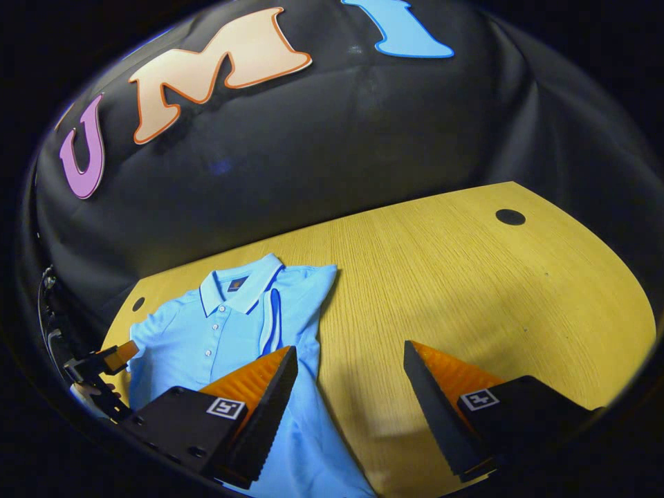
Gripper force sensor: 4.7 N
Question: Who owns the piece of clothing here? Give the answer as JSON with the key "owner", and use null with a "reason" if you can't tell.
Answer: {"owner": null, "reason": "The photo doesn't show who it belongs to."}

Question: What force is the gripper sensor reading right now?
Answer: It reads 4.7 N.

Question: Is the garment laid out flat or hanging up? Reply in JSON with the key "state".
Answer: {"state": "laid out flat"}

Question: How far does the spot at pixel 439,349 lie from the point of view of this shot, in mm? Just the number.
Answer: 172

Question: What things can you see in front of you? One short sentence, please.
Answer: I can see a light blue polo shirt on a wooden table, a black backdrop with colourful letters, and black and orange gripper fingers.

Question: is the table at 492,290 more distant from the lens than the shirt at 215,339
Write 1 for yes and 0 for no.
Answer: 0

